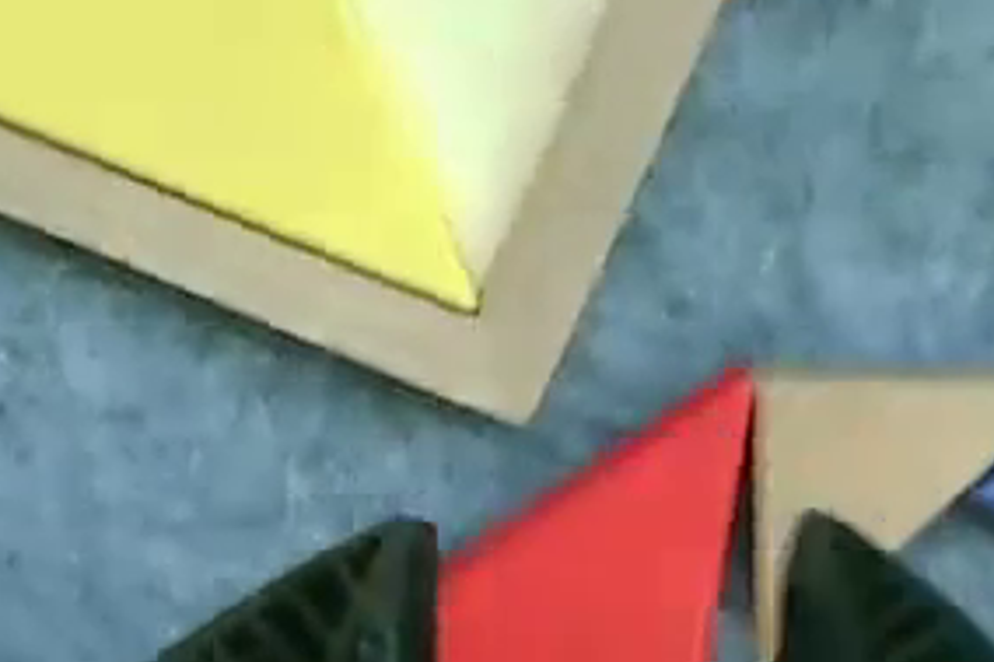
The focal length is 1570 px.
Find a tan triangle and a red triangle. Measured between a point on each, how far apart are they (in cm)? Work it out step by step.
Tan triangle: pixel (880, 453), depth ≈ 16.9 cm
Red triangle: pixel (582, 604), depth ≈ 17.4 cm
Gap across the image ≈ 3.6 cm
Depth gap = 17.4 − 16.9 = 0.5 cm
Total distance = √(gap across the image² + depth gap²) = √(3.6² + 0.5²) = 3.6 cm
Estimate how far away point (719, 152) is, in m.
0.172
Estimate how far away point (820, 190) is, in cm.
17.2
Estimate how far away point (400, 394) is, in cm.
17.8
